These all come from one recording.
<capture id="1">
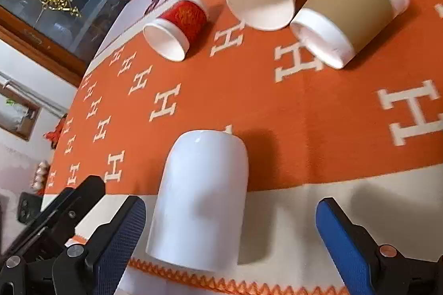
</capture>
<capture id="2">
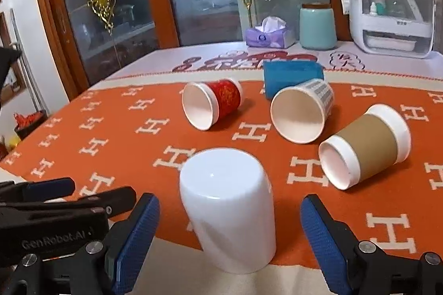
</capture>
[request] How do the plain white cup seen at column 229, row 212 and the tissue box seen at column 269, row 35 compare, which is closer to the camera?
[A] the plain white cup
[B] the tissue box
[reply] [A]
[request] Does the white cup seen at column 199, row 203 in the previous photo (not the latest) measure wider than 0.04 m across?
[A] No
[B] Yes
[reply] [B]
